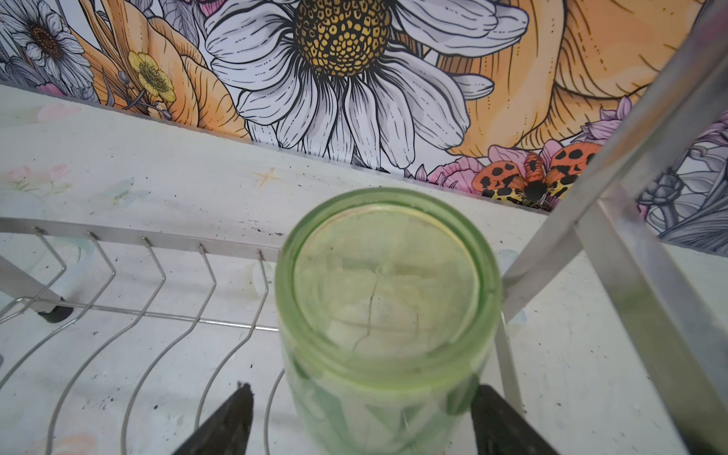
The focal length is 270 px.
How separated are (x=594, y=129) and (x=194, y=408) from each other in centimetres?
41.2

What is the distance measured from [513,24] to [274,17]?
0.232 metres

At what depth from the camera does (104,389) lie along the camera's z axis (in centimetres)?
17.3

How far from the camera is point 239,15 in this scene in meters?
0.306

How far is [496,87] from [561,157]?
107 millimetres

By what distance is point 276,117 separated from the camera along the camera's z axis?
1.224 ft

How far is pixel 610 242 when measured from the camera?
3.28 inches

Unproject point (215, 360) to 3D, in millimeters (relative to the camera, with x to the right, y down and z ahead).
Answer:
(-107, 90, 190)

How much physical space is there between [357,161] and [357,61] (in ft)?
0.378

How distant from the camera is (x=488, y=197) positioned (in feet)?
1.179

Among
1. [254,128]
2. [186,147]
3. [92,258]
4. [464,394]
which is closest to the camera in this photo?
[464,394]

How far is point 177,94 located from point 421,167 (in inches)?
14.01

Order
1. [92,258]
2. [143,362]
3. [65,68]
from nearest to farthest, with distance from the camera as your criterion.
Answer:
[143,362], [92,258], [65,68]

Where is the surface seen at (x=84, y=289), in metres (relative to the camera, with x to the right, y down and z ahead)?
(-0.230, 0.048, 0.219)

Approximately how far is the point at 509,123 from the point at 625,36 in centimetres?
9.6

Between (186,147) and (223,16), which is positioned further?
(186,147)

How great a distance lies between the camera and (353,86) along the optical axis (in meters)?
0.320

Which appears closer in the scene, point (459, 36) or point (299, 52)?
point (459, 36)

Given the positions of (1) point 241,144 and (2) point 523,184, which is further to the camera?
(1) point 241,144

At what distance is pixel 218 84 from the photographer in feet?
1.201

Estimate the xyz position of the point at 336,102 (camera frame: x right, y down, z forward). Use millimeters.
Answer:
(-34, -139, 336)

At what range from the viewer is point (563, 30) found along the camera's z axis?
0.241 meters

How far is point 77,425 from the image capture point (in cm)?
15.9
